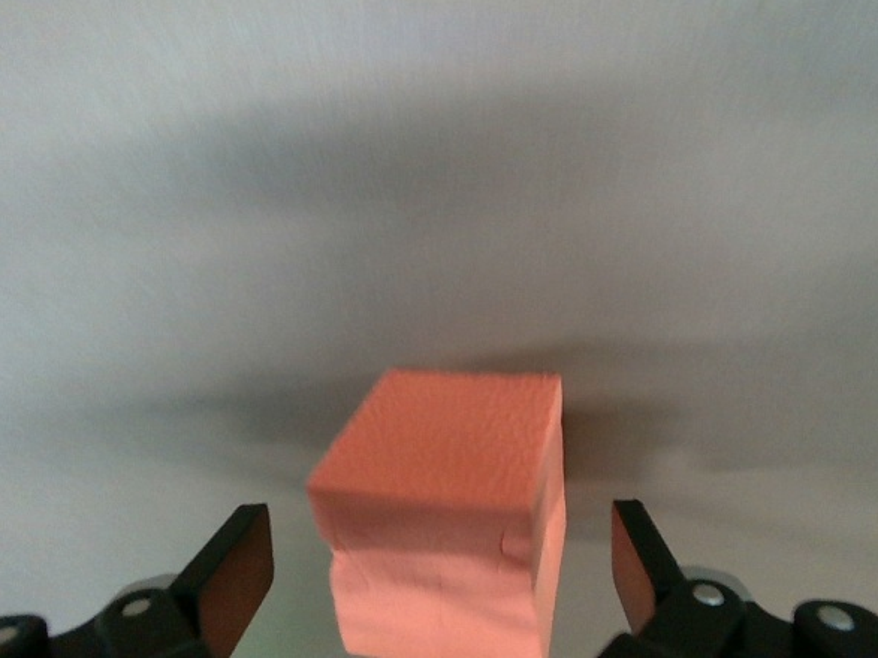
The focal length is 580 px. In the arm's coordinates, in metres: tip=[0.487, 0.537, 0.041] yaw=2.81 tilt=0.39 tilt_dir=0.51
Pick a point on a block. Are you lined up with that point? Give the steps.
Block: at (447, 524)
Spot straight below the gripper: (442, 512)
Offset right in the image ≈ 0.008 m
Offset up in the image ≈ 0.013 m, ignoring height (the point only appears below the landing spot because of the viewpoint)
Image right, in the arm's axes = (cos(yaw), sin(yaw)) = (cos(2.81), sin(2.81)) = (-0.946, 0.326)
Image up, in the arm's axes = (-sin(yaw), cos(yaw)) = (-0.326, -0.946)
Move = offset right × image right + offset up × image up = 0.008 × (-0.946, 0.326) + 0.013 × (-0.326, -0.946) = (-0.012, -0.010) m
Goal = tip + move = (0.487, 0.537) + (-0.012, -0.010) = (0.475, 0.527) m
Distance to move = √((-0.012)² + (-0.010)²) = 0.016 m
Lined up (within 0.02 m)? 0.016 < 0.02, so yes
